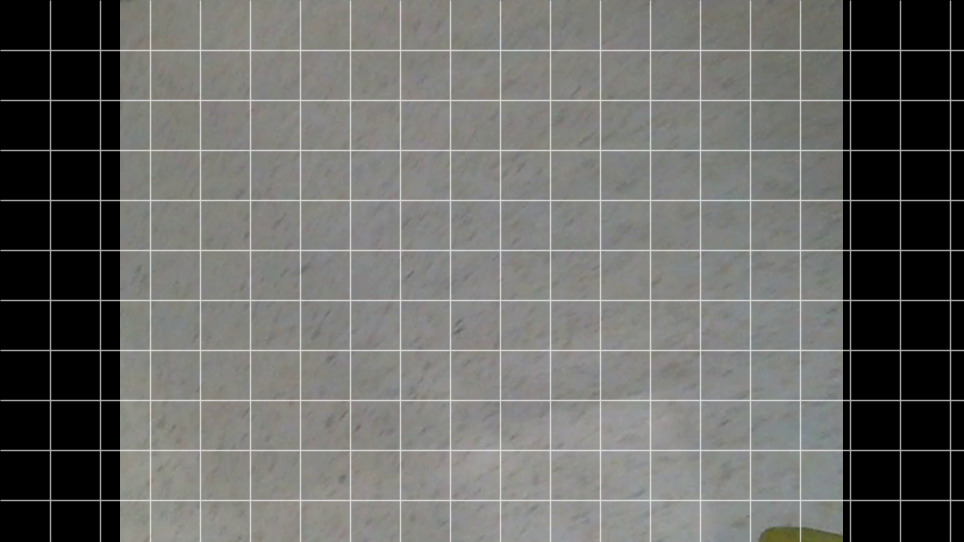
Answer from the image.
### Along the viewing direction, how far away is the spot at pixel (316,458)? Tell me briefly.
Estimated at 13 inches.

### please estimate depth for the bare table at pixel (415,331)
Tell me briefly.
Roughly 14 inches.

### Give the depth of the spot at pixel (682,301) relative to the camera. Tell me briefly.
14 inches from the camera.

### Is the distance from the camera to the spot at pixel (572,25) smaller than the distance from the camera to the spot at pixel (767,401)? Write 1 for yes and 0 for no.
0

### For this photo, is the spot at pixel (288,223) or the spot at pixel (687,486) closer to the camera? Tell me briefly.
The spot at pixel (687,486).

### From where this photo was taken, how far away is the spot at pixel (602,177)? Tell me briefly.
Depth: 16 inches.

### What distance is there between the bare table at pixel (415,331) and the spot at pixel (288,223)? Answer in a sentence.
That's roughly 4 inches.

